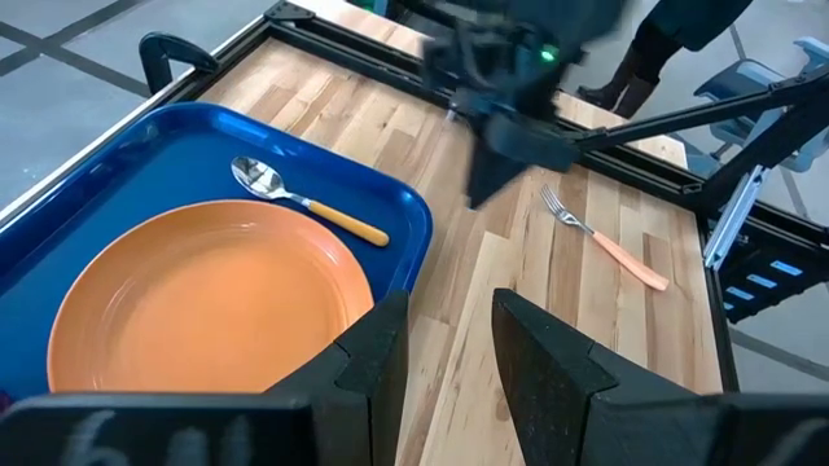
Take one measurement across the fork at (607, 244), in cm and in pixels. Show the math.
Physical size: about 20.2 cm
Endpoints: (542, 194), (664, 289)
Size in the image = sqrt((664 - 542)^2 + (289 - 194)^2) = 155 px
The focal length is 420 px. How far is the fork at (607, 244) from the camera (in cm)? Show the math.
Distance from the camera = focal length * physical size / size in the image = 420 * 20.2 / 155 = 54.7 cm
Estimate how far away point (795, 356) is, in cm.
176.4
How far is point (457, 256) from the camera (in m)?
0.50
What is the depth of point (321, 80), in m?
0.63
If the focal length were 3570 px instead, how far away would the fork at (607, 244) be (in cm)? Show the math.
Distance from the camera = focal length * physical size / size in the image = 3570 * 20.2 / 155 = 465.3 cm
